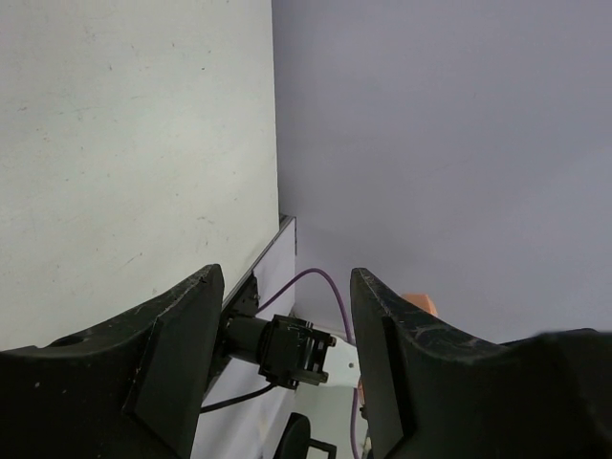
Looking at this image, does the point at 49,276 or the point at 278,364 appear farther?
the point at 278,364

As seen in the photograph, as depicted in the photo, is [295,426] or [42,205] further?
[295,426]

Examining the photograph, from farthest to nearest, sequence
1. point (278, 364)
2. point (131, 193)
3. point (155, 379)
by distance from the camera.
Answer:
point (278, 364) > point (131, 193) > point (155, 379)

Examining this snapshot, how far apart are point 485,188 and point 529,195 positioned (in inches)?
2.59

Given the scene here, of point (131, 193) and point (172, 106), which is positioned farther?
point (172, 106)

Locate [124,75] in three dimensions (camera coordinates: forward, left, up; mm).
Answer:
(292, 137, 124)

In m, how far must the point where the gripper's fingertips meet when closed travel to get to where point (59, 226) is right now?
0.198

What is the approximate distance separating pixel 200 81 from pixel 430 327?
377 mm

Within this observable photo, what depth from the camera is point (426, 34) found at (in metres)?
0.526

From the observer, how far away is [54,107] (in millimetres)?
242

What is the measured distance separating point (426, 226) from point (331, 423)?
2094mm

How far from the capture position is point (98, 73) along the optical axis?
0.883ft

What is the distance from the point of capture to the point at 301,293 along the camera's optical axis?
33.30 inches

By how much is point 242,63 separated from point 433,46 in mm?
276

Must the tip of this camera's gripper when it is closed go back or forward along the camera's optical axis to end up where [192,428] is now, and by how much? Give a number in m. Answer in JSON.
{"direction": "back", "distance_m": 0.039}

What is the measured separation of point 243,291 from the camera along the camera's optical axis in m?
0.571

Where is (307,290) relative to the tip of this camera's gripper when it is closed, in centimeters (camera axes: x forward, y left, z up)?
(68.7, -2.4, -11.0)

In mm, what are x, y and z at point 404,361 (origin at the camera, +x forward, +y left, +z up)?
(69, -20, -24)

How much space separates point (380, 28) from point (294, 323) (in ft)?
1.430

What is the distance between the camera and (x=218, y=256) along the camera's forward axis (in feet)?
1.605

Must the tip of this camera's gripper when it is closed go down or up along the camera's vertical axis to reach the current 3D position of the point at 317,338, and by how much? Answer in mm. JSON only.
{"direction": "down", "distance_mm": 120}

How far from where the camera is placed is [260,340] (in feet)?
1.652

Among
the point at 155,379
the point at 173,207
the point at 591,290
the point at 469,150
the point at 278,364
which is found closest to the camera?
the point at 155,379

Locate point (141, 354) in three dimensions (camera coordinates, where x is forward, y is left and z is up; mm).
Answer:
(75, 32, -24)

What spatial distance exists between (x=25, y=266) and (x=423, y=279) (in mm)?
642

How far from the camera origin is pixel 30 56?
223 mm

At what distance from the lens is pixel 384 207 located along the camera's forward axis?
67.5cm
